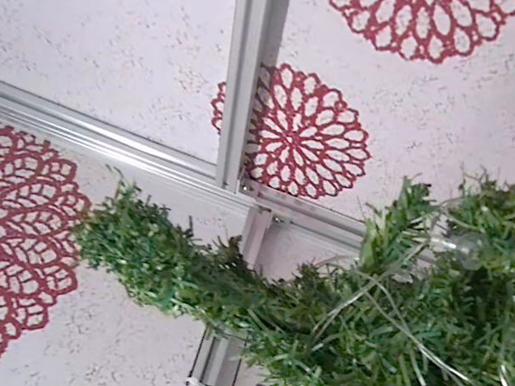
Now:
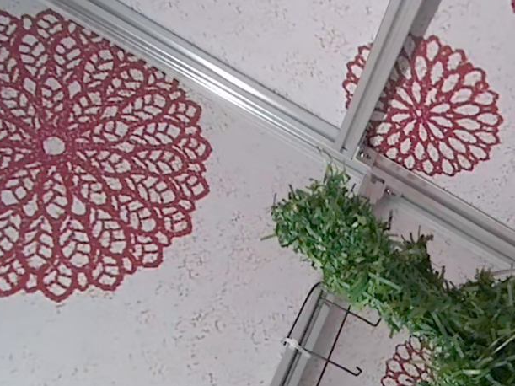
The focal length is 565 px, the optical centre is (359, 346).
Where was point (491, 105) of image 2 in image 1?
[354, 122]
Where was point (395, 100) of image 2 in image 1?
[265, 130]
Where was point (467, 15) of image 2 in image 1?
[310, 40]
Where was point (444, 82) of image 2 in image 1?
[305, 106]
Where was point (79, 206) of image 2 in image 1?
out of view
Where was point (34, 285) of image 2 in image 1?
out of view
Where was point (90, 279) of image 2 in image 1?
out of view
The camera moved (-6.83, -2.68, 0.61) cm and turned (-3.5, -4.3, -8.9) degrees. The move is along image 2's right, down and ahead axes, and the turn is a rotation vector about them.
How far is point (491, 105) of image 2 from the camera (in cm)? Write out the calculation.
Match in image 1: (354, 122)
Lens distortion: small, but non-square pixels can throw off triangulation
Depth by eye: about 66.8 cm
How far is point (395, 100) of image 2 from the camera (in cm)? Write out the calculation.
Match in image 1: (265, 130)
Lens distortion: small, but non-square pixels can throw off triangulation
Depth by eye: about 71.5 cm
